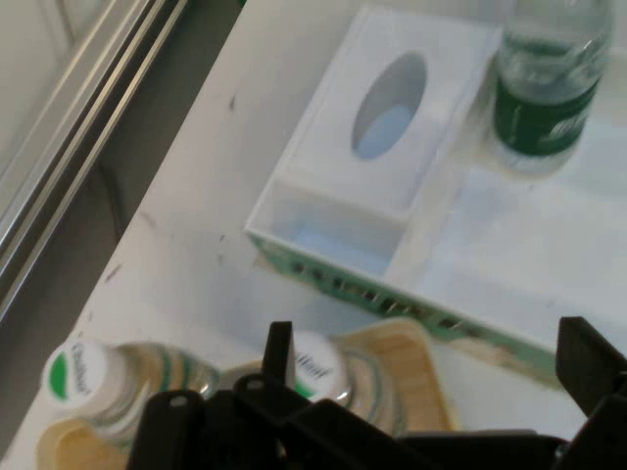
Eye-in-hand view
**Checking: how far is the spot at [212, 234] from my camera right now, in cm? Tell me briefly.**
In this image, the depth of the spot at [212, 234] is roughly 50.1 cm.

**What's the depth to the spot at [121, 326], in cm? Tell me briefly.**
The distance from the camera to the spot at [121, 326] is 48.9 cm.

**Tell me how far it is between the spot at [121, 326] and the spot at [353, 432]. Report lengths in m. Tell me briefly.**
Between the spot at [121, 326] and the spot at [353, 432], the distance is 0.420 m.

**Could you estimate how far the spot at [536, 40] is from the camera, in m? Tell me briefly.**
Along the camera's viewing axis, the spot at [536, 40] is 0.327 m out.

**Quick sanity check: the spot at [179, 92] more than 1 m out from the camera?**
no

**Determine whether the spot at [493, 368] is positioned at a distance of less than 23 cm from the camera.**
no

